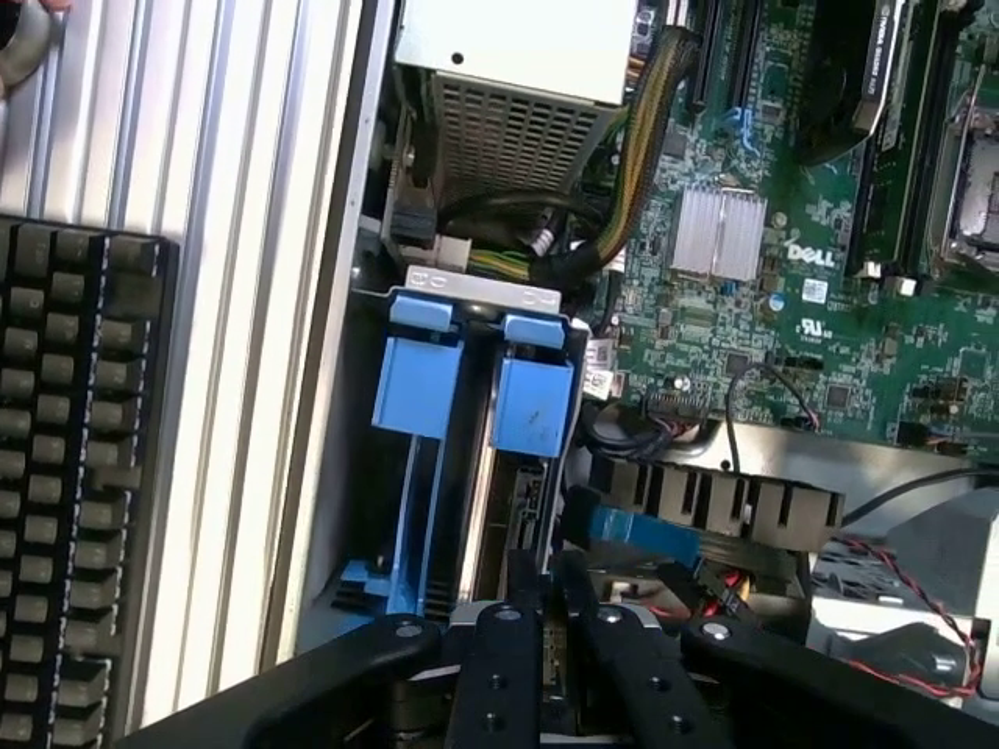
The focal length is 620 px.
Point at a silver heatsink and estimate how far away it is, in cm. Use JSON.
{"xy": [720, 227], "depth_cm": 31.1}
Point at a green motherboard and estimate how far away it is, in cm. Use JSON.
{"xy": [896, 367], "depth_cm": 32.9}
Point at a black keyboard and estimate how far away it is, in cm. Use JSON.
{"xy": [85, 292], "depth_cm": 28.8}
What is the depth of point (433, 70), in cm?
16.5
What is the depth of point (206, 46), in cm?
32.3
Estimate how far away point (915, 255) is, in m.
0.32
